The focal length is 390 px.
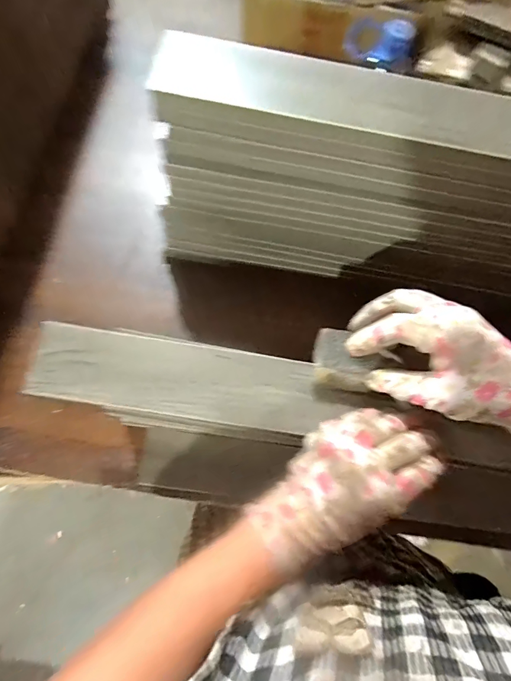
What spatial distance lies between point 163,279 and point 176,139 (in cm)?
20.7

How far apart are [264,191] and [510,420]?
27.8cm

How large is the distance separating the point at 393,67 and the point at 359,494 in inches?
20.18

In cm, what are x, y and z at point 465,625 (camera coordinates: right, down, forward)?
(12.6, 17.2, 23.2)

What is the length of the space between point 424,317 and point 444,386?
5.0cm

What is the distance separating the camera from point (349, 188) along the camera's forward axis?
1.163 ft

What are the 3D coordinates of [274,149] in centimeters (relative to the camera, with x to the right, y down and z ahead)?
(1.6, -16.3, 33.0)

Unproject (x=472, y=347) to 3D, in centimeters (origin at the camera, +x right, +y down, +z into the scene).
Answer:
(14.2, 0.5, 25.2)

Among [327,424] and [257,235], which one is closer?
[327,424]

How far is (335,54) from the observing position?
505mm

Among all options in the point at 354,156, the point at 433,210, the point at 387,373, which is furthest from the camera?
the point at 433,210

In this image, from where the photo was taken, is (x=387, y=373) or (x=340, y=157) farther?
(x=340, y=157)

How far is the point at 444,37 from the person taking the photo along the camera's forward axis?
0.52 meters

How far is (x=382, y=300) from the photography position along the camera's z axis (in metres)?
0.30

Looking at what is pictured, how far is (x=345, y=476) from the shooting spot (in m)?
0.27

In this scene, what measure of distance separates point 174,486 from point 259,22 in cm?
61.4

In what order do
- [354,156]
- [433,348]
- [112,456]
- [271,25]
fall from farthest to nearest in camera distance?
[271,25] → [112,456] → [354,156] → [433,348]

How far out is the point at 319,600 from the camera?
10.50 inches

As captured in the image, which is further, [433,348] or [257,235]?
[257,235]

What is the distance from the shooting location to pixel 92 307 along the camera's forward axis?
485 mm

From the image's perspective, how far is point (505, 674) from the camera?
0.643 ft

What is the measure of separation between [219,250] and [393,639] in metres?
0.41

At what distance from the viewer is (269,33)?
1.748 feet
